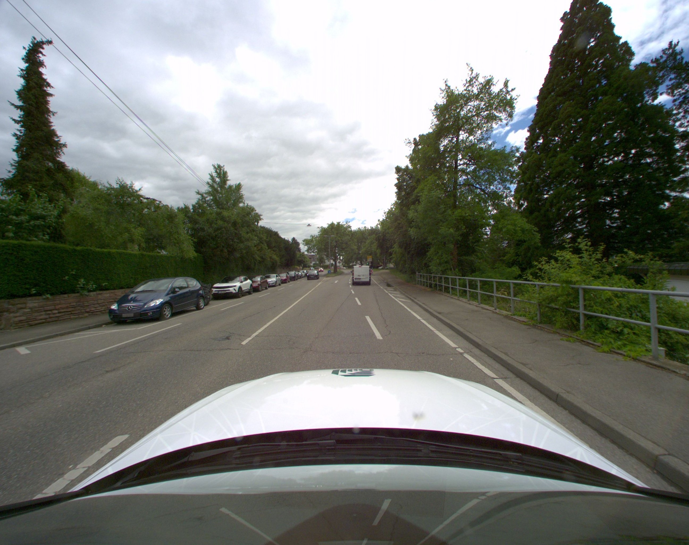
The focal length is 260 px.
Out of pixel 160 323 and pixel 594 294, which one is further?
pixel 160 323

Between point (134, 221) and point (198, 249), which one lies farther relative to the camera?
point (198, 249)

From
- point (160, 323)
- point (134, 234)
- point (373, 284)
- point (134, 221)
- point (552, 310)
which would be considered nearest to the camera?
point (552, 310)

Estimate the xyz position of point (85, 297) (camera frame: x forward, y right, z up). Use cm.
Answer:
(1025, -1047, -102)

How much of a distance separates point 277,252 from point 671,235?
45164mm

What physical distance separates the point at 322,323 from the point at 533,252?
2731 centimetres

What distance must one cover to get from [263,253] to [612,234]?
37.1 meters

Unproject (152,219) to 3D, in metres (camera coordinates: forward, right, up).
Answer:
(16.06, -12.28, 3.17)

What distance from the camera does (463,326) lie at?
6.42 metres

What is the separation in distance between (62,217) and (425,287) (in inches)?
801

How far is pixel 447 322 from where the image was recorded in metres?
7.15

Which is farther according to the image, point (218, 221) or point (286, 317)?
point (218, 221)

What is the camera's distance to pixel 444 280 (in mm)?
15421

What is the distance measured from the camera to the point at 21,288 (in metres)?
8.24

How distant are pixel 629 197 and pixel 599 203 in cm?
461

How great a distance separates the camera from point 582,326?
5.19 metres

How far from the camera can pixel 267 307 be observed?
447 inches

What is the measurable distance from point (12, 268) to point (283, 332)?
911 cm

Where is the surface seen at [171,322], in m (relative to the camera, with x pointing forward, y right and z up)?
(8.86, -6.12, -1.73)

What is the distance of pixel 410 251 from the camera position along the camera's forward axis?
81.3 feet

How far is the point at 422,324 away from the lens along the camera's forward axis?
286 inches

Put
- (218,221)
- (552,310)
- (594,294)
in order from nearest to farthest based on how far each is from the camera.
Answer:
1. (594,294)
2. (552,310)
3. (218,221)

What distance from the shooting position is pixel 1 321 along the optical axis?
7901 mm
